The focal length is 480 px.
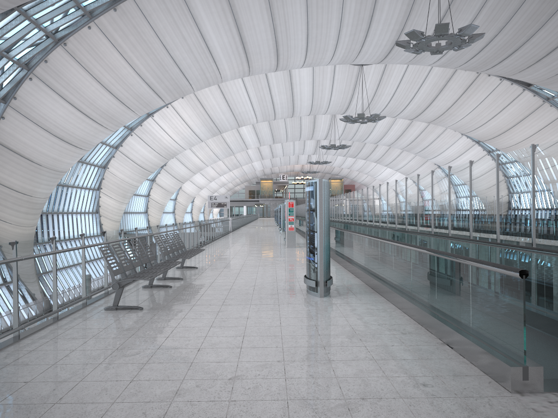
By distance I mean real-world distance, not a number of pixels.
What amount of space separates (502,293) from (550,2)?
28.6 metres

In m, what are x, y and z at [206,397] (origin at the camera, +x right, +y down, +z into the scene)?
(-0.54, 1.39, 3.56)

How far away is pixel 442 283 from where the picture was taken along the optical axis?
5314 mm

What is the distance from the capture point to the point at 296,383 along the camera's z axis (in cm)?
383

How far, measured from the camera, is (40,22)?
22527 millimetres

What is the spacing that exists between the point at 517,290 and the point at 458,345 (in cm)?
115

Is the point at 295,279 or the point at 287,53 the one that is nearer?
the point at 295,279

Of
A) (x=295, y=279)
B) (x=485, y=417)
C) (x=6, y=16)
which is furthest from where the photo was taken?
(x=6, y=16)

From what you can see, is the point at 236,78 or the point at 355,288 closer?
the point at 355,288

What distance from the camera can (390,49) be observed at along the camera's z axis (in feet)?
104

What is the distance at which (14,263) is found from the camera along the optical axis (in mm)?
5298

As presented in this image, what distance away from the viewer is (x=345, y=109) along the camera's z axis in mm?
50109

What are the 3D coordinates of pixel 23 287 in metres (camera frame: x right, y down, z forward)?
(-2.92, 0.90, 5.52)

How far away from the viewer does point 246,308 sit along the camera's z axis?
22.5ft

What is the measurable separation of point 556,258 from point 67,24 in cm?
2527

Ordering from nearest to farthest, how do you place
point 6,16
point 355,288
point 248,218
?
point 355,288, point 6,16, point 248,218

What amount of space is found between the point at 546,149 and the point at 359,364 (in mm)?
3717

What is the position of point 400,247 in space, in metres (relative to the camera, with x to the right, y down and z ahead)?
(1.76, 0.56, 7.02)

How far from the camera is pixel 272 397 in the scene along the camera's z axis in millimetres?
3551

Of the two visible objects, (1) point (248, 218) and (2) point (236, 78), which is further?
(1) point (248, 218)

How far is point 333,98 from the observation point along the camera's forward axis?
4705 cm

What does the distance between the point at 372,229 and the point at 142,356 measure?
11049 millimetres

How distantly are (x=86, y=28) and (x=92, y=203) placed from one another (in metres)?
24.0
